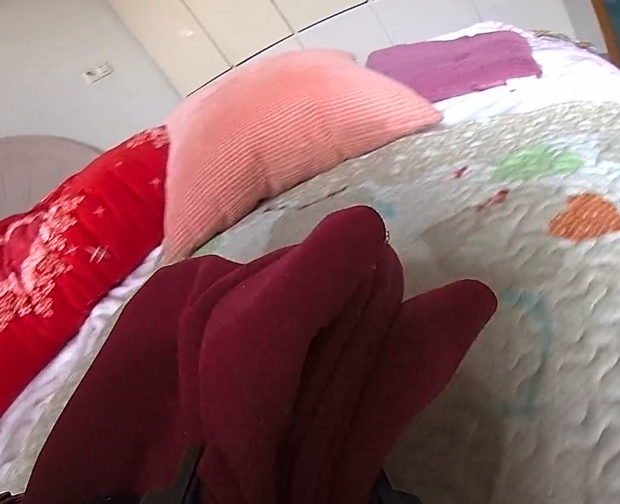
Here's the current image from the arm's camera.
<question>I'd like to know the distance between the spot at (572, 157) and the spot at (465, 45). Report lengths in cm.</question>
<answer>54.0 centimeters</answer>
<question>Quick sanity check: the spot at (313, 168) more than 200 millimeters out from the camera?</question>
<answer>yes</answer>
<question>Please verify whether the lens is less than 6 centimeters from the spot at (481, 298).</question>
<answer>no</answer>
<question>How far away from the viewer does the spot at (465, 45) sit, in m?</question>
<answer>0.716 meters</answer>
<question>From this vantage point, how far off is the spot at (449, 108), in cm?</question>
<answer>54.7 centimeters</answer>
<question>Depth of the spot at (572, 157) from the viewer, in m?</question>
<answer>0.306 meters</answer>
